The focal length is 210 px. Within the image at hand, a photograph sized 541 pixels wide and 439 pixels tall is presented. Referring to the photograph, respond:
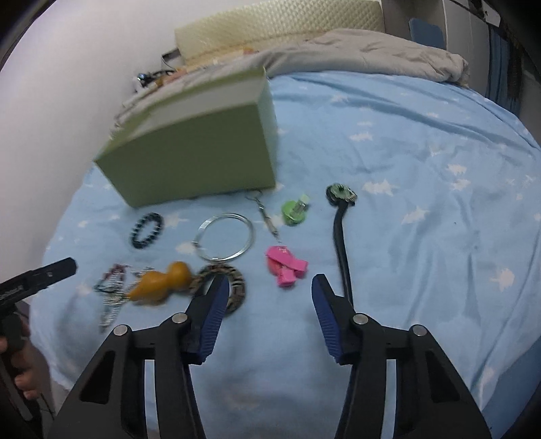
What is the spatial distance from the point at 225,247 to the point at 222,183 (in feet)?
0.273

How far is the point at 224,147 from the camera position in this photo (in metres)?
0.202

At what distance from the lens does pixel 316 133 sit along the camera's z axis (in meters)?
0.299

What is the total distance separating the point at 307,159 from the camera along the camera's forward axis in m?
0.264

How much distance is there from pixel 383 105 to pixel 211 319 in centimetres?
44.2

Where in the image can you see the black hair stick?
[342,242]

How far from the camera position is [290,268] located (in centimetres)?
16.6

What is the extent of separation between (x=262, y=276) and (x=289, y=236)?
0.047 meters

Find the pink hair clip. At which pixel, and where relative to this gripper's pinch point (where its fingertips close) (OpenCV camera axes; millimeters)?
[286,265], offset (13, -4, 37)

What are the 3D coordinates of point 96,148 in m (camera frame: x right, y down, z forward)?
(-1.116, -0.503, 0.937)

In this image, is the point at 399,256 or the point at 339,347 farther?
the point at 399,256

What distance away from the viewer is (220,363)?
0.132 meters

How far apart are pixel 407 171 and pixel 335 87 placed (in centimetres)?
35.2

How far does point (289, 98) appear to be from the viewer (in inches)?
15.73

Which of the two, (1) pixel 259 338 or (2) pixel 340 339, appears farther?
(1) pixel 259 338

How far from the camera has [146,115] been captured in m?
0.311

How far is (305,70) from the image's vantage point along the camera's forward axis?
0.548 meters

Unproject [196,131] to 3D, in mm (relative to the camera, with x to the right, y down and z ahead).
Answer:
(-73, -95, 187)

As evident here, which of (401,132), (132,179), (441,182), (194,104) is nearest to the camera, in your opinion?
(441,182)
